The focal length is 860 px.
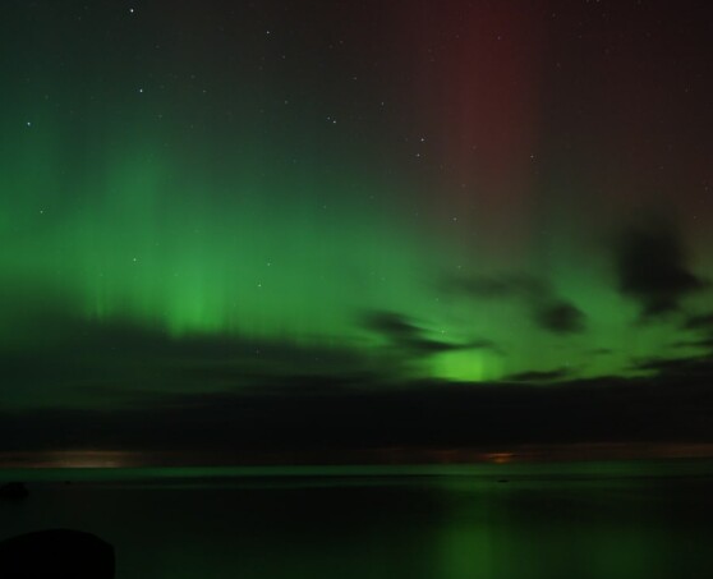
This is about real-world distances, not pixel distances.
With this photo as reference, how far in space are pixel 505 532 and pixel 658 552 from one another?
15.3 meters

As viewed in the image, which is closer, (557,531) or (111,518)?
(557,531)

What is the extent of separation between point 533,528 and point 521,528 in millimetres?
817

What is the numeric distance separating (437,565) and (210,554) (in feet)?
42.2

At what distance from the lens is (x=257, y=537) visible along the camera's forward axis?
56.2 metres

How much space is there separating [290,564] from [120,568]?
8161 millimetres

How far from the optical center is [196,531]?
6138cm

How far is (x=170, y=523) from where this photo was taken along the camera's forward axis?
2700 inches

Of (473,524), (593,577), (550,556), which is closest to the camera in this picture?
(593,577)

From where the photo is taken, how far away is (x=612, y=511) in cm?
7600

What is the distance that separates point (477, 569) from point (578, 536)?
51.5 ft

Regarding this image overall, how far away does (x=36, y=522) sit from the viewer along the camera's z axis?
6907cm

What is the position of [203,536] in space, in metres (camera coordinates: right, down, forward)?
(-10.10, 16.34, 57.21)

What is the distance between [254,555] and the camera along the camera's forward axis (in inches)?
1810

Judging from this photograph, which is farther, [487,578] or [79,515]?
[79,515]

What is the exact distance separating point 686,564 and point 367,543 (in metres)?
19.6

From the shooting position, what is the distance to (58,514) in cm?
7827

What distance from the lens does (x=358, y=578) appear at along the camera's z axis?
3778 centimetres

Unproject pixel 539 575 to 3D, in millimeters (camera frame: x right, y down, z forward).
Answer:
(8031, 12549, 37687)

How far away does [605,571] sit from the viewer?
123 ft

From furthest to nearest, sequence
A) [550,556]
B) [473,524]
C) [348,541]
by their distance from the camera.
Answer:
[473,524], [348,541], [550,556]

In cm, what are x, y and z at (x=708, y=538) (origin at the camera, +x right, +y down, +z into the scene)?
(2098, 1487, 5118)

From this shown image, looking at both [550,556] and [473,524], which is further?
[473,524]
